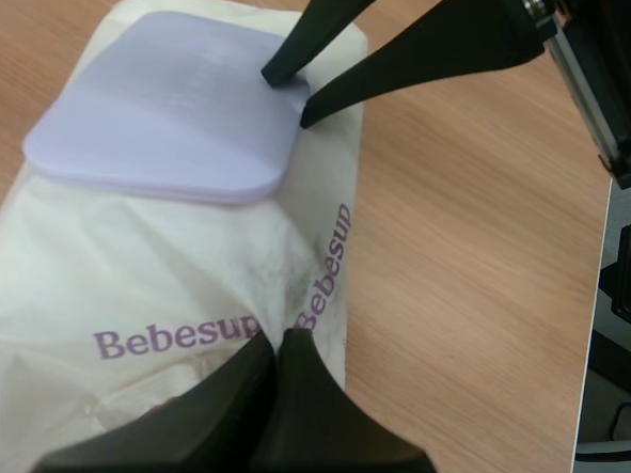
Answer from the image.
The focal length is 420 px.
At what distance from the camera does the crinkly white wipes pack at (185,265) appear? approximately 12.1 centimeters
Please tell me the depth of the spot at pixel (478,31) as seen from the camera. approximately 10.1 centimeters
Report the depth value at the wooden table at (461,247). approximately 24.3 centimeters
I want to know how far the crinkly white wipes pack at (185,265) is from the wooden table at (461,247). approximately 17.4 centimeters
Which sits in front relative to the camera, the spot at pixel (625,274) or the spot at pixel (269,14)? the spot at pixel (269,14)
